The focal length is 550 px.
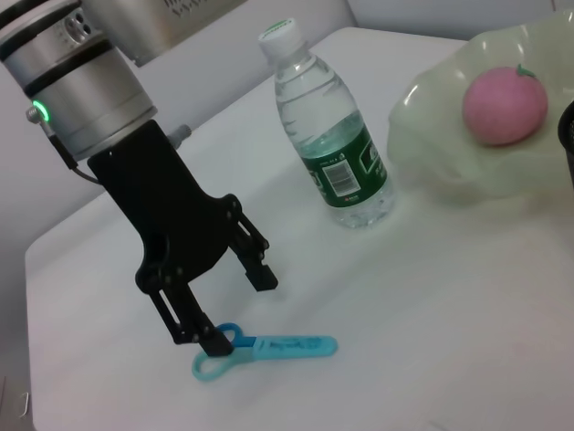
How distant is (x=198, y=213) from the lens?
0.346 meters

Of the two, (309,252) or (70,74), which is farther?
(309,252)

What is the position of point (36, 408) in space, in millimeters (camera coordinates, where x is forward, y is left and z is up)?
(497, 222, -171)

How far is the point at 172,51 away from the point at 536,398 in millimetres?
692

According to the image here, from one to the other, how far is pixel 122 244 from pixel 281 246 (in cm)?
24.8

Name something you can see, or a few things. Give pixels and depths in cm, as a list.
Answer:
- peach (506, 105): 43.3 cm
- green fruit plate (451, 164): 47.0 cm
- bottle (337, 147): 42.6 cm
- scissors (273, 347): 40.5 cm

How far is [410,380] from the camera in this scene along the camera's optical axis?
0.339m

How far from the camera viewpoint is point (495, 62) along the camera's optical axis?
50.5 centimetres

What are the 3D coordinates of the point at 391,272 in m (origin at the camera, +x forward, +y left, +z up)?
(0.418, -0.079, -0.043)

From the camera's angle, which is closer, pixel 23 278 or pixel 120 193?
pixel 120 193

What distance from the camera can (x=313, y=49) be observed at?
873 millimetres

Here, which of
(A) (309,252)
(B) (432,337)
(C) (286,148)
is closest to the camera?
(B) (432,337)

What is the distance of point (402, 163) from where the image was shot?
1.416ft

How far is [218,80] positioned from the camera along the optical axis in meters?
0.861

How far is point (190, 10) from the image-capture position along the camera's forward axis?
289 mm

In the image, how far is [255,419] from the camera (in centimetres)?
37.3

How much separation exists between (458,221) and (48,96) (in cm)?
29.6

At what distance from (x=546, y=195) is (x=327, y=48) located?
523 millimetres
